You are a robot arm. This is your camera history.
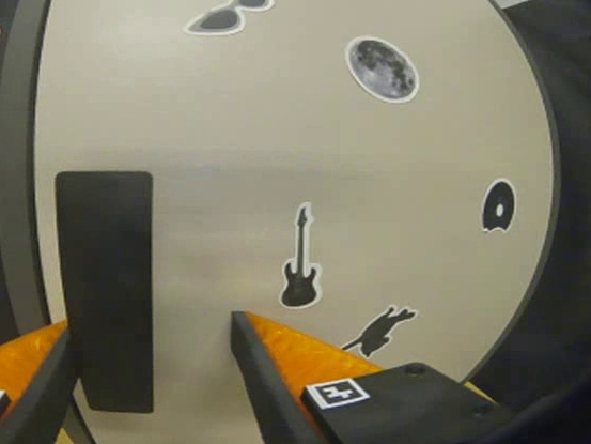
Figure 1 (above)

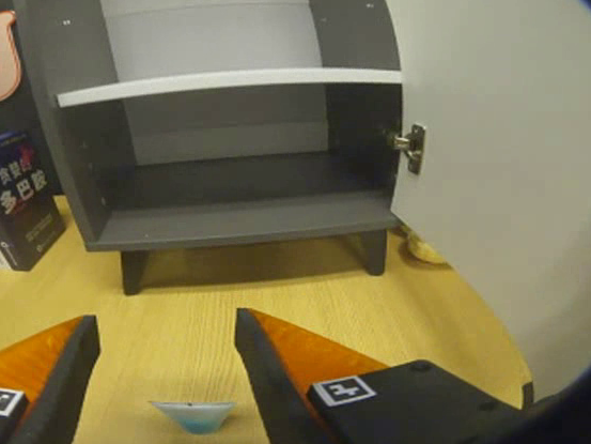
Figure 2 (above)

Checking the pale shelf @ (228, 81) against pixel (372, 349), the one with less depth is the pale shelf @ (228, 81).
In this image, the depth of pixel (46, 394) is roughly six centimetres.
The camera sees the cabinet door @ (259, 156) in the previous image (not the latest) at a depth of fifteen centimetres.
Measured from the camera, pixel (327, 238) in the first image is seventeen centimetres away.
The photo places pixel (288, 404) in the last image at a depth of nine centimetres.
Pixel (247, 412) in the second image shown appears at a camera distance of thirty-two centimetres.
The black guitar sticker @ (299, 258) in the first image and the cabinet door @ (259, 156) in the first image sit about six centimetres from each other.
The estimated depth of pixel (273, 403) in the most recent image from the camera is ten centimetres.
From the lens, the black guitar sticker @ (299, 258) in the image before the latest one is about sixteen centimetres away.
